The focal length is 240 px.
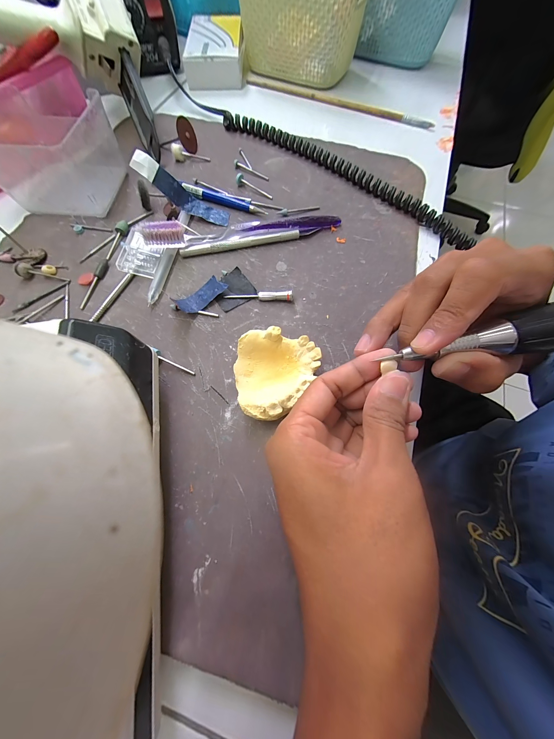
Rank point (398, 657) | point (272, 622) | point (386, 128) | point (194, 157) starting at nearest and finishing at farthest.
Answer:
point (398, 657) < point (272, 622) < point (194, 157) < point (386, 128)

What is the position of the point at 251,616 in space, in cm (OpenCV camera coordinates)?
(-1.4, 13.4, 12.8)

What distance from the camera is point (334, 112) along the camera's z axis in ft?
1.12

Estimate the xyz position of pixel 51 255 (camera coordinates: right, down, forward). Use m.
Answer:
(-0.213, -0.107, 0.223)

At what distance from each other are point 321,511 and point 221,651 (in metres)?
0.10

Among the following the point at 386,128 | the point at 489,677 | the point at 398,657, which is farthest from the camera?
the point at 386,128

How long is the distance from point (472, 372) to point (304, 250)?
0.18 metres

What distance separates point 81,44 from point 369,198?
0.33 metres

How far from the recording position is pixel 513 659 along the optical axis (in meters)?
0.16

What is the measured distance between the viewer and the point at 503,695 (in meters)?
0.15

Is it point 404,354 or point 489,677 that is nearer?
point 404,354

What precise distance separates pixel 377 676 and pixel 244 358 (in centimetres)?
15.3

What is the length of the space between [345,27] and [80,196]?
1.270 ft

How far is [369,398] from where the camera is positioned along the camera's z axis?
0.406ft

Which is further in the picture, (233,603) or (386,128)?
(386,128)

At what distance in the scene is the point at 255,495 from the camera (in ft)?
0.50

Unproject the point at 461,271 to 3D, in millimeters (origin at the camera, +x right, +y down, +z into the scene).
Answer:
(88, -47, 112)

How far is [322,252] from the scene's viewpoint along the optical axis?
231mm

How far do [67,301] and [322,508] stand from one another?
0.834 feet

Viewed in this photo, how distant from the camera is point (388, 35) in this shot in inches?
14.01

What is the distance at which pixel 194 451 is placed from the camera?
16.1 cm

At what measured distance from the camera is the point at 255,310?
20.4cm

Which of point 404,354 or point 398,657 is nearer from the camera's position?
point 398,657
